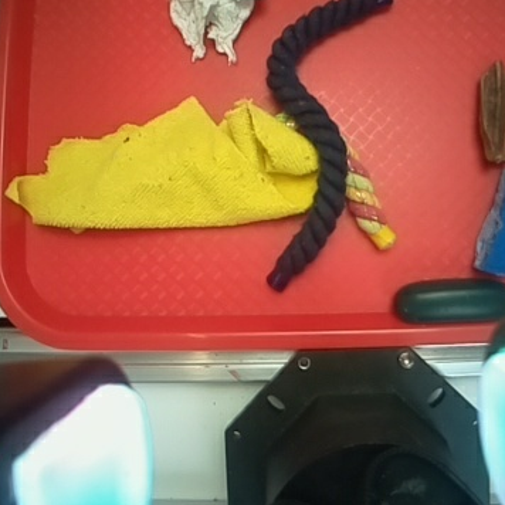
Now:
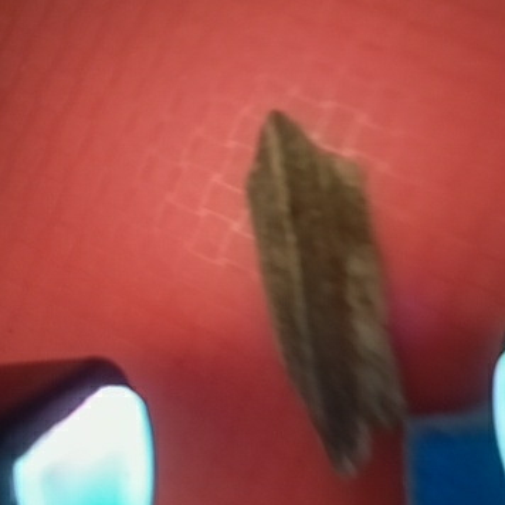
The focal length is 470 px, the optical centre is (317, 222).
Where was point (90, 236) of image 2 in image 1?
[415, 75]
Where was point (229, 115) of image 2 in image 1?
[477, 54]
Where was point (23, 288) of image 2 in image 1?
[383, 84]
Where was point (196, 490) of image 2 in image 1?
[425, 174]
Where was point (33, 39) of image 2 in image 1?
out of view
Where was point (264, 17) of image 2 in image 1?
[498, 27]
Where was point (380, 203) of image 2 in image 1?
out of view
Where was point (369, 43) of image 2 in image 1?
out of view
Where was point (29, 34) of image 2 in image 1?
out of view
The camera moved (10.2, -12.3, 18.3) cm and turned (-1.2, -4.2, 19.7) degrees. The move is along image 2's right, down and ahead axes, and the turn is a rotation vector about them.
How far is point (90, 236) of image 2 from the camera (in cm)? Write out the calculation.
Same point in image 1: (415, 75)
Lens distortion: small
Corrected for the turn = (415, 75) rotated by (1.2, 4.2, -19.7) degrees = (393, 31)
Parallax in x = 393 - 90 = 303 px
Pixels from centre = 393 - 317 = 76 px
Depth = (focal length * move right - pixels from centre * move ahead) / parallax = (470 * 10.2 - 76 * 18.3) / 303 = (4794 - 1390.8) / 303 = 3403.2 / 303 = 11.2 cm
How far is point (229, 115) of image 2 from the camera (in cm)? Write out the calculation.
Same point in image 1: (477, 54)
Lens distortion: small
Corrected for the turn = (477, 54) rotated by (1.2, 4.2, -19.7) degrees = (447, -13)
Parallax in x = 447 - 229 = 218 px
Pixels from centre = 447 - 317 = 130 px
Depth = (focal length * move right - pixels from centre * move ahead) / parallax = (470 * 10.2 - 130 * 18.3) / 218 = (4794 - 2379) / 218 = 2415 / 218 = 11.1 cm
